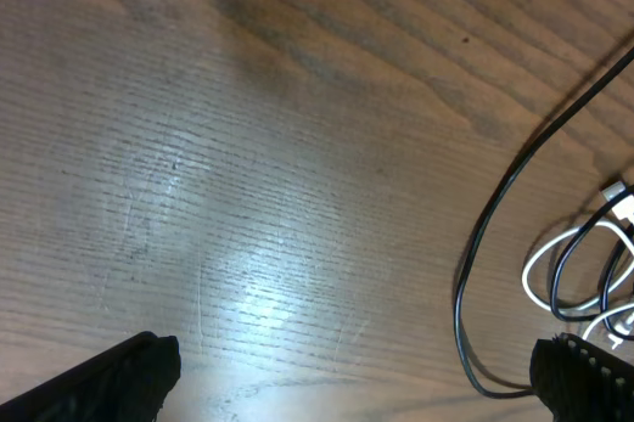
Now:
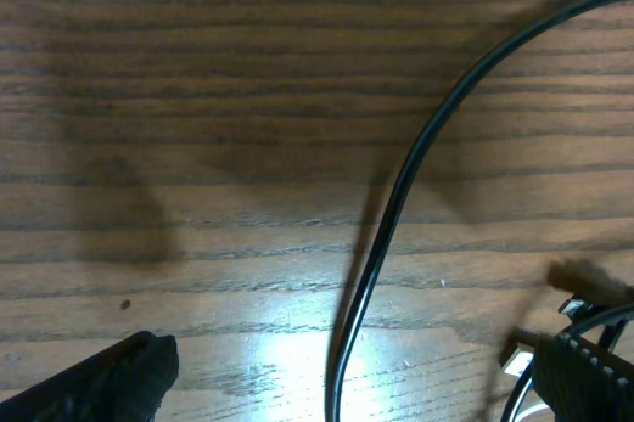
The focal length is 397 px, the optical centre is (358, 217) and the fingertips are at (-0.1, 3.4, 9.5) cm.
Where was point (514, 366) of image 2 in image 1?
[608, 193]
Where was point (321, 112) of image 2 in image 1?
out of view
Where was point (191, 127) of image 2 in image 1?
out of view
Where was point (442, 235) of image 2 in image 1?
[625, 92]
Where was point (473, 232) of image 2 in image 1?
out of view
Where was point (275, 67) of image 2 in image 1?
out of view
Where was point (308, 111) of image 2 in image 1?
out of view
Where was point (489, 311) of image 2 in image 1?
[615, 154]
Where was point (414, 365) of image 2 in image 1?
[563, 165]
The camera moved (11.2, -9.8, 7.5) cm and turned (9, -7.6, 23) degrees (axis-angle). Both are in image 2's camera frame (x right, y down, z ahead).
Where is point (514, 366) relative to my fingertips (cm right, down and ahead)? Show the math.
Match in image 1: (608, 193)
Lens distortion: small
With the camera's turn undone = (608, 193) rotated by (-9, 7.6, -23) degrees = (662, 140)
Disparity in y = 140 − 366 = -226 px
Pixels from centre = 140 − 217 = -77 px
Depth = (focal length × move down − pixels from centre × move ahead) ÷ disparity = (397 × (-9.8) − (-77) × 7.5) ÷ (-226) = (-3890.6 − (-577.5)) ÷ (-226) = -3313.1 ÷ (-226) = 14.7 cm
Right of the camera = (x − centre x) × depth ÷ focal length = (514 − 358) × 14.7 ÷ 397 = 5.8 cm
Down from the camera = (y − centre y) × depth ÷ focal length = (366 − 217) × 14.7 ÷ 397 = 5.5 cm
From the fingertips = (right, down, depth) − fingertips = (5.8, 5.5, 14.7) − (-0.1, 3.4, 9.5) = (5.9, 2.1, 5.2) cm
Between the fingers? no
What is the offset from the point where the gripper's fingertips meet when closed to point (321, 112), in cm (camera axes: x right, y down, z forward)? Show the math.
Match in image 1: out of view, so can't triangulate
Depth ≈ 11.3 cm
Right of the camera = (x − centre x) × depth ÷ focal length = (321 − 358) × 11.3 ÷ 397 = -1.1 cm
Down from the camera = (y − centre y) × depth ÷ focal length = (112 − 217) × 11.3 ÷ 397 = -3.0 cm
From the fingertips = (right, down, depth) − fingertips = (-1.1, -3.0, 11.3) − (-0.1, 3.4, 9.5) = (-1.0, -6.4, 1.8) cm
Between the fingers? no
